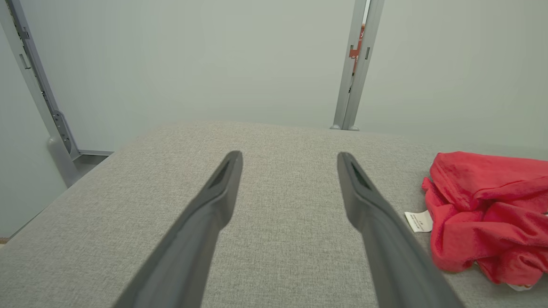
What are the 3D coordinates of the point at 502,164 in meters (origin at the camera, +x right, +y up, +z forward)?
(0.261, -0.012, 0.245)

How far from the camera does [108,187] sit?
11.91 inches

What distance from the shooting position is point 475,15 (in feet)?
1.94

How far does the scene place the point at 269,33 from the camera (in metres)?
0.66

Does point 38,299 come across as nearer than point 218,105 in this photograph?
Yes

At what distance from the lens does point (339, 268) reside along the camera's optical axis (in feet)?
0.69

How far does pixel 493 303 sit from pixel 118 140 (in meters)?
1.05

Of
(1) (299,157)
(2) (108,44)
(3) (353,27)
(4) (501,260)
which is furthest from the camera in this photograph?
(2) (108,44)

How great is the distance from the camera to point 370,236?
0.07 meters

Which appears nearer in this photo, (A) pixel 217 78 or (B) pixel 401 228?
(B) pixel 401 228

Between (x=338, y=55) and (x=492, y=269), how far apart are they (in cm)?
63.2

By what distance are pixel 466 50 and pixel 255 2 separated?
63.9 cm

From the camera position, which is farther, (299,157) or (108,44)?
(108,44)

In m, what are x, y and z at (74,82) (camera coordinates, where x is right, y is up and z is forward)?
(-0.670, 0.238, 0.760)

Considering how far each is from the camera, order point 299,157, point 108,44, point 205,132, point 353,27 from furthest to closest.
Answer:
1. point 108,44
2. point 353,27
3. point 205,132
4. point 299,157

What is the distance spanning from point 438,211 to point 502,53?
0.75 metres

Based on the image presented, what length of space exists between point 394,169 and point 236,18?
0.59 m

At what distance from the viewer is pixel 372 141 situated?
16.51 inches

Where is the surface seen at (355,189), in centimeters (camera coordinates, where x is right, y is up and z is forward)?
(2.9, -1.3, 8.2)

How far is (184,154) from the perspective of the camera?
1.200ft

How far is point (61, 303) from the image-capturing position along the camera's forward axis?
0.599ft

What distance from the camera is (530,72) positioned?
2.152ft

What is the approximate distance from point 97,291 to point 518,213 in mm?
369
